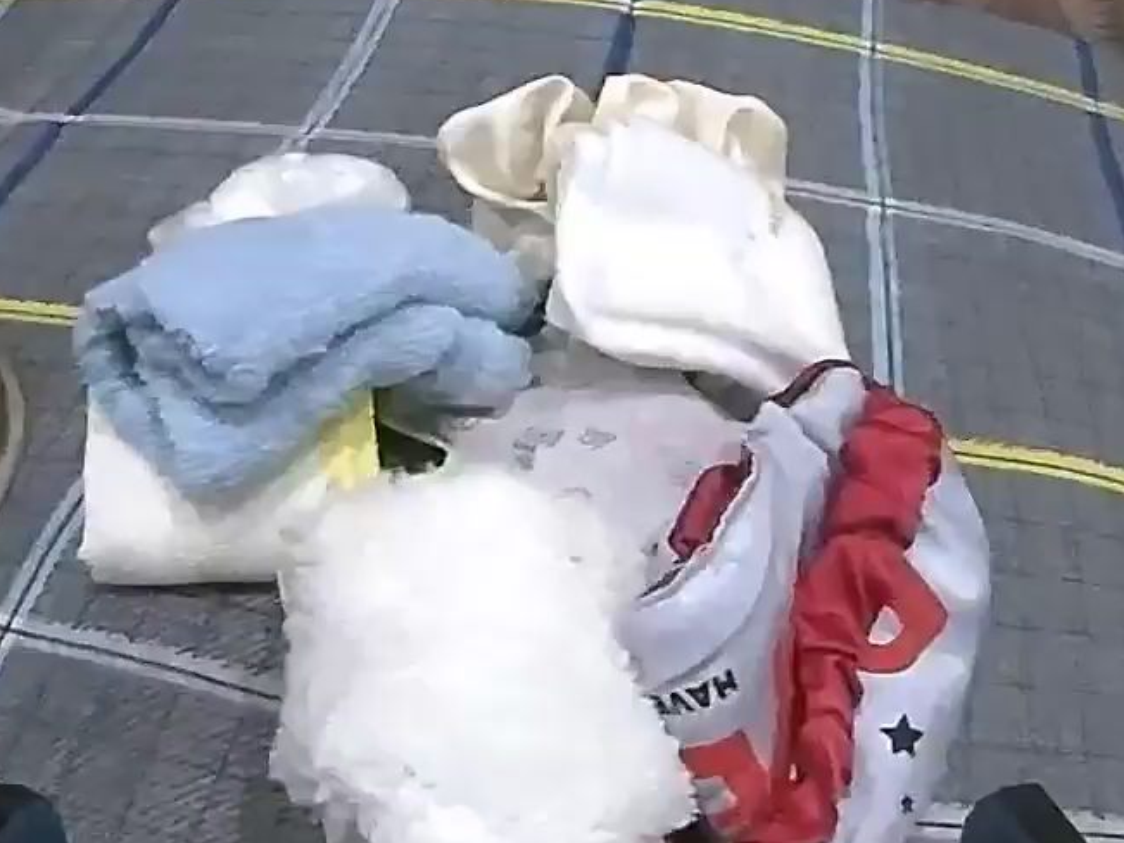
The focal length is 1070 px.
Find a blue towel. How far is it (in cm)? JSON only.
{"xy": [218, 353], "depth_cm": 20.7}
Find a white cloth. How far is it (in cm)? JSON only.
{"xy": [477, 750], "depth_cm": 14.5}
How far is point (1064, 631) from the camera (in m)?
0.236
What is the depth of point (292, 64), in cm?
39.9
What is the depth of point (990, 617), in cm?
23.9
